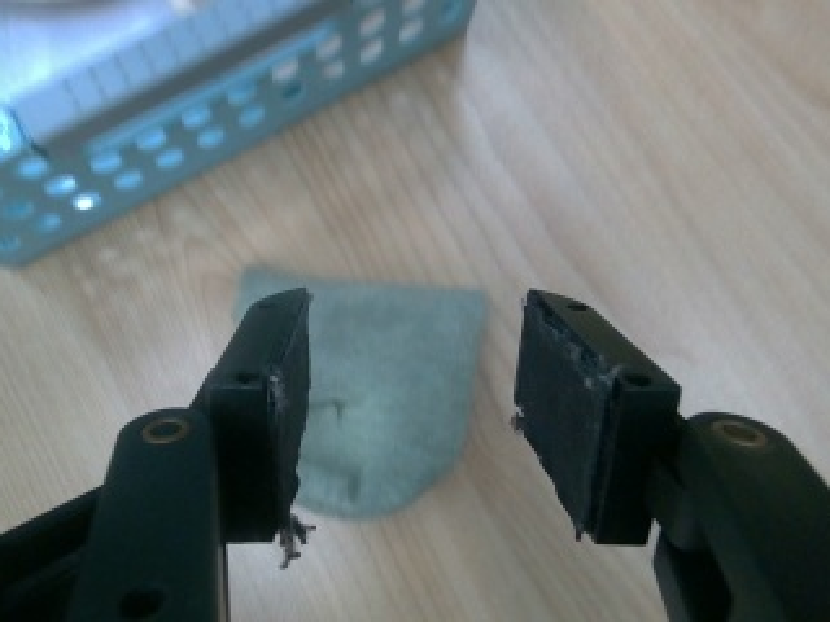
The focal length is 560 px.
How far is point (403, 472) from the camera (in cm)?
18.2
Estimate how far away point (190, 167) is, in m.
0.190
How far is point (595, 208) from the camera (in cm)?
19.4
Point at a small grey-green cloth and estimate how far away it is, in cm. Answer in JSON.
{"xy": [382, 390], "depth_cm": 18.6}
